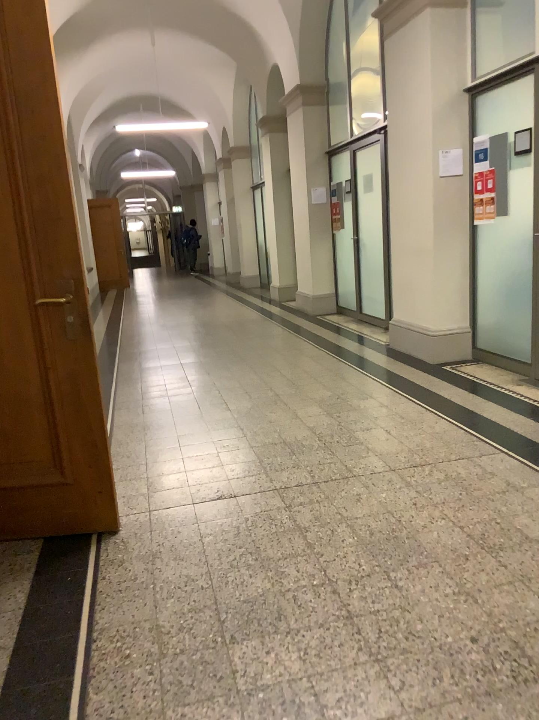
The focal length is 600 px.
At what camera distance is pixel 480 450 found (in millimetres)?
3158

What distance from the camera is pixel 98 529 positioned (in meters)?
2.51

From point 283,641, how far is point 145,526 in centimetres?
98

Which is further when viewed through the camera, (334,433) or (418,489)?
(334,433)

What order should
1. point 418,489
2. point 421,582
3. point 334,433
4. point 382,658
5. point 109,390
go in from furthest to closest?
point 109,390 > point 334,433 > point 418,489 > point 421,582 > point 382,658

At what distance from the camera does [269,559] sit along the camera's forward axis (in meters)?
2.26

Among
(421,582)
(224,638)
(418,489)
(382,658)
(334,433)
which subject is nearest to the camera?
(382,658)

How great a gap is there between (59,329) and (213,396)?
2229 mm

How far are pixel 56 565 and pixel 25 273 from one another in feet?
3.75

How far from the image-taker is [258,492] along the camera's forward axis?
112 inches

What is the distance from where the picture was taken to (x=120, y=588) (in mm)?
2147

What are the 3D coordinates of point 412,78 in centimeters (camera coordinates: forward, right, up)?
(477, 115, 226)

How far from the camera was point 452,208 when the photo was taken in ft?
16.1

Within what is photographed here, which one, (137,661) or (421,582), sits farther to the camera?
(421,582)

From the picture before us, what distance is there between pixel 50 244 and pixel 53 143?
37 cm

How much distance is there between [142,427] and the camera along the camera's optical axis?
12.7ft

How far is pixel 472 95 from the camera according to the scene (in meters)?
4.66

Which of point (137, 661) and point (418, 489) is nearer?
point (137, 661)

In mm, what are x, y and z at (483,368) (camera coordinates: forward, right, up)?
(4676, 1675, -68)

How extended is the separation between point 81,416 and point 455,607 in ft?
5.12

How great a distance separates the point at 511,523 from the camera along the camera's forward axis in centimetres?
239

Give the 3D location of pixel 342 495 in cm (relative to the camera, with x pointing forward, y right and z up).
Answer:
(276, 34, -62)

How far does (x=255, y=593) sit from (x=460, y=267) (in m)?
3.70
